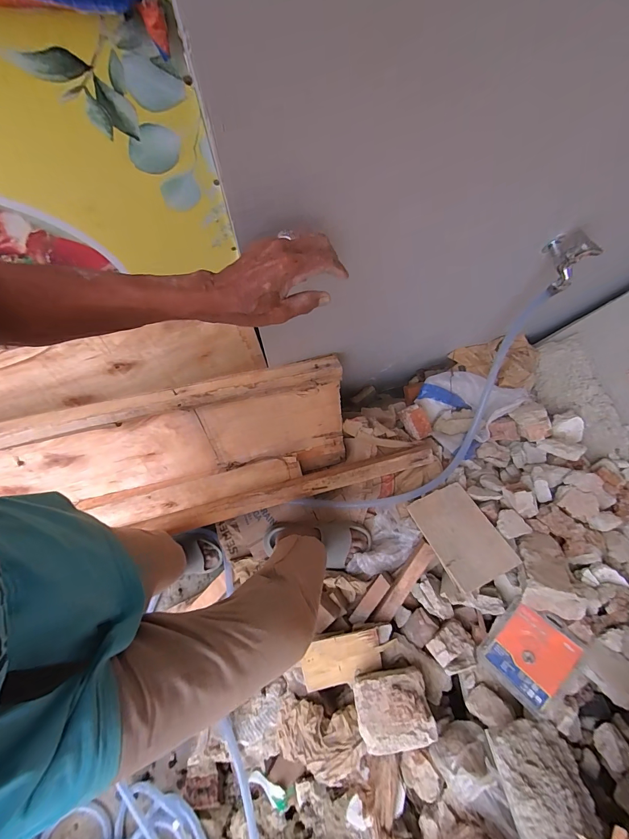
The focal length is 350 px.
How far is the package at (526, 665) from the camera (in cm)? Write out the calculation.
Endpoints: (491, 631), (567, 686)
Real size ≈ 19.3 cm
Size in pixels = √((567 − 491)² + (686 − 631)²) = 94 px
Depth = focal length × real size / size in pixels = 350 × 19.3 / 94 = 71.9 cm
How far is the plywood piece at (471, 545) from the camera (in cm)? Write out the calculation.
Endpoints: (437, 490), (494, 580)
Real size ≈ 25.2 cm
Size in pixels = √((494 − 437)² + (580 − 490)²) = 107 px
Depth = focal length × real size / size in pixels = 350 × 25.2 / 107 = 82.4 cm
